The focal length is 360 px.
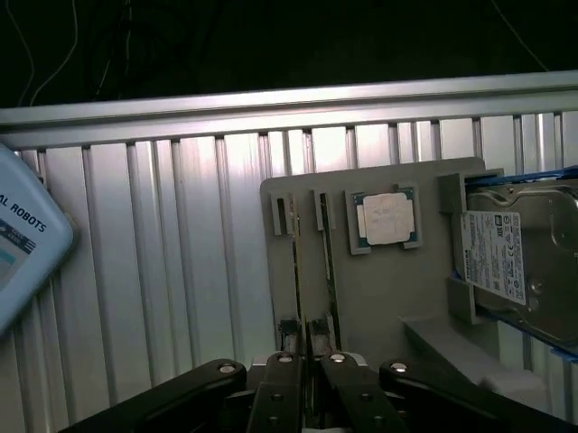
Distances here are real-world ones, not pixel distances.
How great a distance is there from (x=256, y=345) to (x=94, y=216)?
0.189m

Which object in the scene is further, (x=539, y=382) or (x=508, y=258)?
(x=508, y=258)

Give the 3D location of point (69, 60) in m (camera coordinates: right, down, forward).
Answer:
(-0.702, -0.516, 1.131)

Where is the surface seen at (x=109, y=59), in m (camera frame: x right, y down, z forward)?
(-0.570, -0.518, 1.124)

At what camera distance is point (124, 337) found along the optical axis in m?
0.324

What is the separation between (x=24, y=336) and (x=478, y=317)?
0.398 m

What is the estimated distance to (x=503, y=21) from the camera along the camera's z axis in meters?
1.161

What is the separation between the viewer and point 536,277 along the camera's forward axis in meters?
0.217

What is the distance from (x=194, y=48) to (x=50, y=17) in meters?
0.485

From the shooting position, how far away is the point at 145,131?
0.320m

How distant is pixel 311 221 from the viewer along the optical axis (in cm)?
32.0

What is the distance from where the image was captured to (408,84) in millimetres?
325

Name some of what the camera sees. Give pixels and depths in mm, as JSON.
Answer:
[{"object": "tray", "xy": [378, 307], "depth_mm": 323}]

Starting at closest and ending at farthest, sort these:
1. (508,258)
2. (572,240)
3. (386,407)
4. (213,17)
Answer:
(386,407), (572,240), (508,258), (213,17)

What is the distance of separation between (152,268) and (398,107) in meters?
0.271

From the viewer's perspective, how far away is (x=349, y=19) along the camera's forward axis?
1121mm

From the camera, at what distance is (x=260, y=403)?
0.082m

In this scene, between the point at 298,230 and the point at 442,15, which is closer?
the point at 298,230
